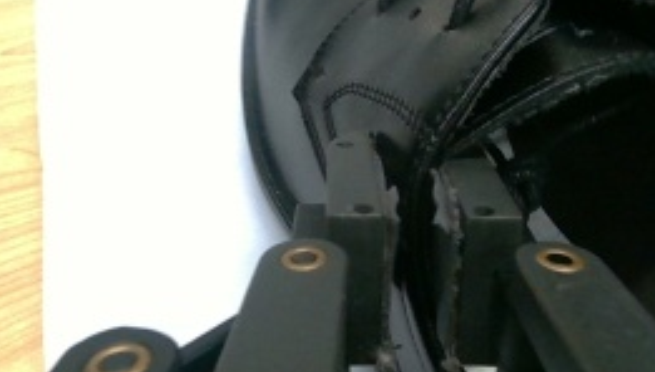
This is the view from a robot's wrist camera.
Query: Under 460 millimeters from the camera, the spot at pixel (63,177)? True or false?
Result: true
Query: In this picture, how far from the camera is the spot at pixel (224,84)? Report lengths in mm. A rough figure will do. Leave out the unit.
Result: 228
Query: Please report the distance between the lens and the spot at pixel (204,1). Report lengths in mm. A rough figure will do. Leave out the unit.
Result: 255
Query: What is the distance between the camera and the spot at pixel (450,300)? Report lengths in mm. A rough figure will do. Leave out the unit.
Result: 86
Query: In three-dimensional space, how far apart are the spot at pixel (63,177) and the spot at pixel (109,56)? Report lengths in mm. A rough figure will do. Leave out the unit.
Result: 60
